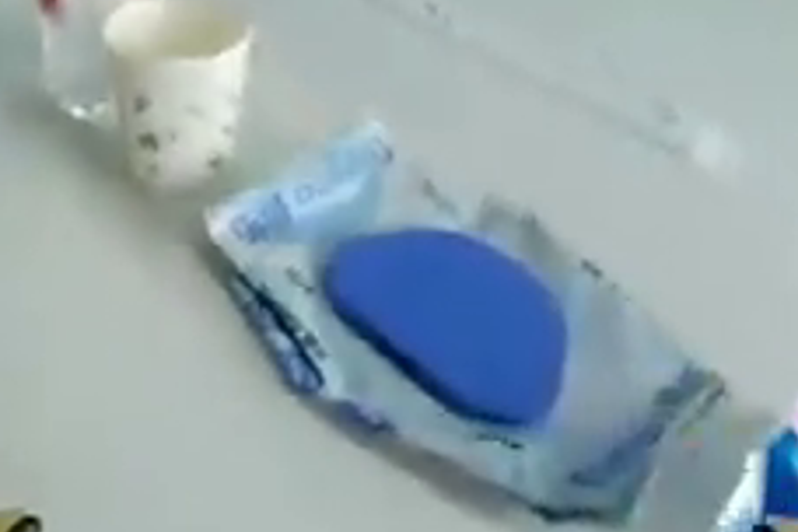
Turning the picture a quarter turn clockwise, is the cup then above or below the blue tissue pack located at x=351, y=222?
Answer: Above.
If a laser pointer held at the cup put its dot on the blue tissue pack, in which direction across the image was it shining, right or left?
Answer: Right.
